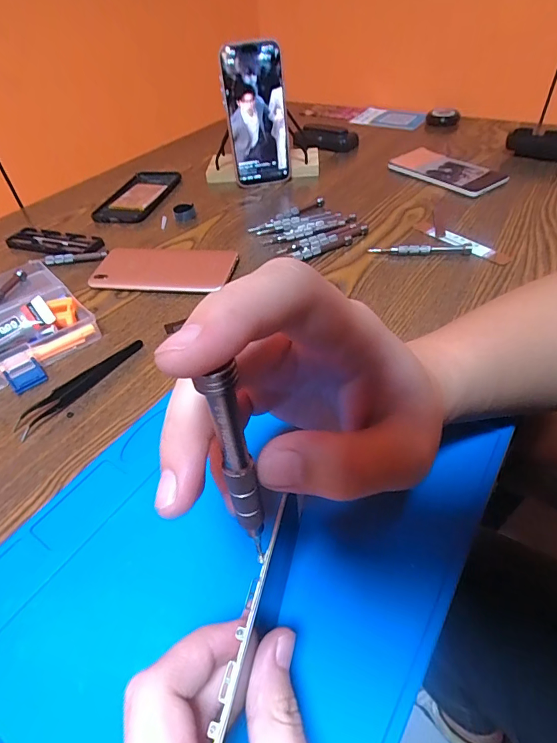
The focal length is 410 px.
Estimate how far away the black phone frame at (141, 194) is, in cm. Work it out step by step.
Endpoints: (92, 219), (180, 174)
True span ~ 14.6 cm
Span in pixels = sqrt((180 - 92)**2 + (219 - 174)**2) = 99 px
Distance = focal length * true span / span in pixels = 410 * 14.6 / 99 = 60.5 cm
